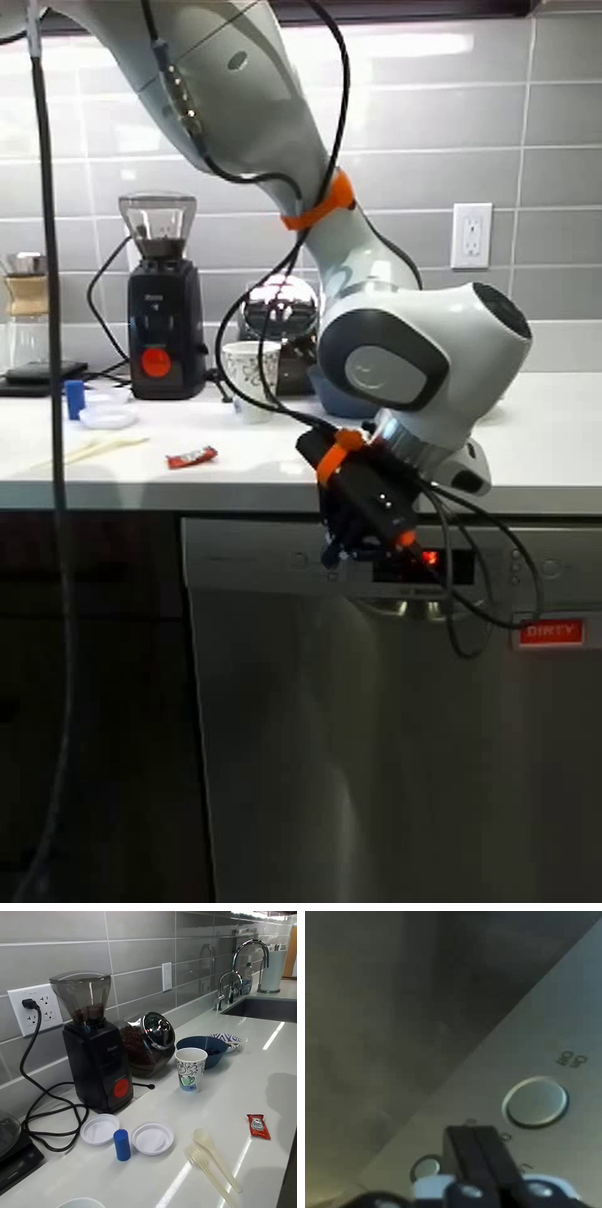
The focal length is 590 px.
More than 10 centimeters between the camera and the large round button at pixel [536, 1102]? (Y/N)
Y.

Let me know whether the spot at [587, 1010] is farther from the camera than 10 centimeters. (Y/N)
Y.

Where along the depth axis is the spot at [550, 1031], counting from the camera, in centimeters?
The camera is 23.7 centimeters from the spot at [550, 1031].

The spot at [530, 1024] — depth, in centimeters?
24.3 centimeters, roughly.

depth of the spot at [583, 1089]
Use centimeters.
I'd say 21.0 centimeters.

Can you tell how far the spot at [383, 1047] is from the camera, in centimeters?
31.7 centimeters.

